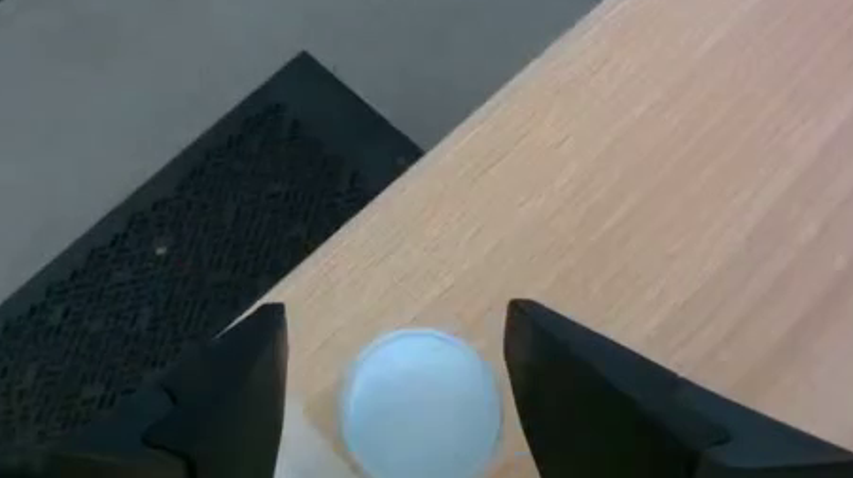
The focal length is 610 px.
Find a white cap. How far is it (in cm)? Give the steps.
Location: (418, 395)
Edges: (343, 415), (500, 415)
Apparent size = 500 - 343 = 157 px
Real size ~ 2.5 cm
Depth = focal length * real size / apparent size = 610 * 2.5 / 157 = 9.7 cm
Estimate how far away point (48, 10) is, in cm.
142.7
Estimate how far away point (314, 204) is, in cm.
63.7
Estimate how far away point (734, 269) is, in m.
0.159
